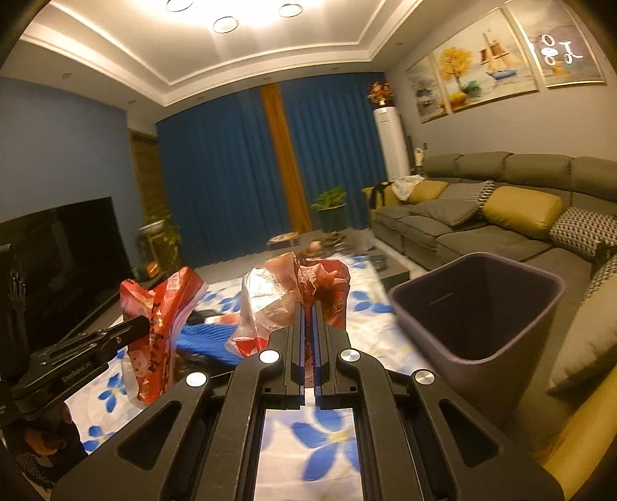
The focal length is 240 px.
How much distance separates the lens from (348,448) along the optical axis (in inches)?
7.12

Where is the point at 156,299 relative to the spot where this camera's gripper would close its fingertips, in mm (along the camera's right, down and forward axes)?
(-138, 7, 55)

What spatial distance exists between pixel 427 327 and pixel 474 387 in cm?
22.2

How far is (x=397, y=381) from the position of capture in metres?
0.071

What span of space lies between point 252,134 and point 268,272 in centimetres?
343.2

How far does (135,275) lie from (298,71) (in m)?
3.241

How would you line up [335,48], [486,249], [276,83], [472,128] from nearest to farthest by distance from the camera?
[486,249] → [472,128] → [335,48] → [276,83]

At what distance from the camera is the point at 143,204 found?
94.89 inches

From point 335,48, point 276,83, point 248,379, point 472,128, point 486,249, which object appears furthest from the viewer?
point 276,83

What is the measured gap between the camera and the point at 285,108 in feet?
9.755

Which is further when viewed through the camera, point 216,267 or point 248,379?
point 216,267

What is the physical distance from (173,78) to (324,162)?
96.97 inches

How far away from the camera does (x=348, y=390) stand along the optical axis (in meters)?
0.067

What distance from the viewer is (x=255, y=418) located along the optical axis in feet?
0.178

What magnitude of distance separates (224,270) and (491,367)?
3.178m

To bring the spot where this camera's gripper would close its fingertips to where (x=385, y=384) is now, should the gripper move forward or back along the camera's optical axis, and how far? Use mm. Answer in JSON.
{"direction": "back", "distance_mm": 67}

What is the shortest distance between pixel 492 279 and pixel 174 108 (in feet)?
12.621

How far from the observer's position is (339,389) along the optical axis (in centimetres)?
6.8

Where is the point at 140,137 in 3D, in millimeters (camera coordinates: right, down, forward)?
(-2289, -1580, 2401)

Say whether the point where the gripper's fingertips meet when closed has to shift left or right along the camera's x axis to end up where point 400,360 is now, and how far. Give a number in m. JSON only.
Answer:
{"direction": "right", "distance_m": 0.126}

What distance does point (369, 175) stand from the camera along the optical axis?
3.314 m

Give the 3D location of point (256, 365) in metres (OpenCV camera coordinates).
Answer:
(-0.017, 0.038, 0.074)

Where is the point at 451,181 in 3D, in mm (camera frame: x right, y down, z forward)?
(1525, -748, 2098)

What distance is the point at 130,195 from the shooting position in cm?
214.7

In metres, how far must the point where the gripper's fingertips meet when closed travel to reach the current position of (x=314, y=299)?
0.011

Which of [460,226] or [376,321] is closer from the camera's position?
[376,321]

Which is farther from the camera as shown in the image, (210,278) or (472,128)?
(210,278)
